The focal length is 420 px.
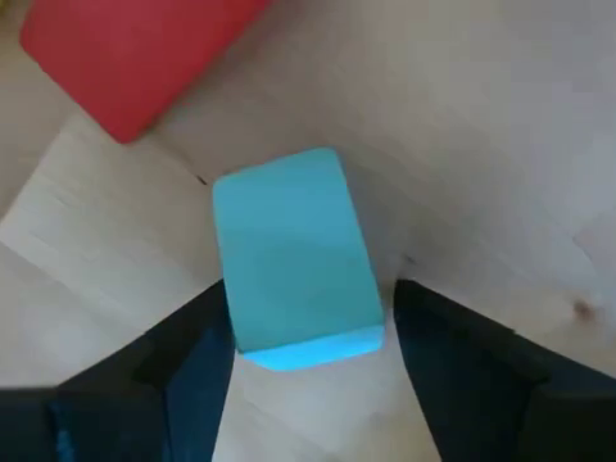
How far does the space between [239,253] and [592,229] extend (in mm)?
84

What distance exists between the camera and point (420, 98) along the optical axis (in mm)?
93

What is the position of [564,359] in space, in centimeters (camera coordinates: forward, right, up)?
(6.8, 4.0, -2.0)

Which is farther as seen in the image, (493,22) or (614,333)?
(614,333)

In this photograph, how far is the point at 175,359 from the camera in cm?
6.4

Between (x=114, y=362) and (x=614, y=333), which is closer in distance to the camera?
(x=114, y=362)

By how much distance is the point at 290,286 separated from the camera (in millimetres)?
85

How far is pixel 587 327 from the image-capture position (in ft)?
0.370

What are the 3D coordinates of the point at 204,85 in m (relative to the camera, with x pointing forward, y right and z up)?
(0.093, -0.023, 0.033)

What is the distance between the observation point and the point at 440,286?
10.9 centimetres

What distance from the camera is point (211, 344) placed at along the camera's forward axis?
77mm

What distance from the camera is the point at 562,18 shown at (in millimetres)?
87

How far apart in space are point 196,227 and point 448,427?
0.071 metres

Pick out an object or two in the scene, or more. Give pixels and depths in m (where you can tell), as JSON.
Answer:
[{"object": "pale teal block", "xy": [294, 262], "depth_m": 0.086}, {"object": "red block", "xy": [137, 51]}]

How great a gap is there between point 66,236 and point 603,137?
129 mm

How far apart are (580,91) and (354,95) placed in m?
0.048

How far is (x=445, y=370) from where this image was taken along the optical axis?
8.3 cm

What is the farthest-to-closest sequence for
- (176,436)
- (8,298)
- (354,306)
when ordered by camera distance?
1. (8,298)
2. (354,306)
3. (176,436)
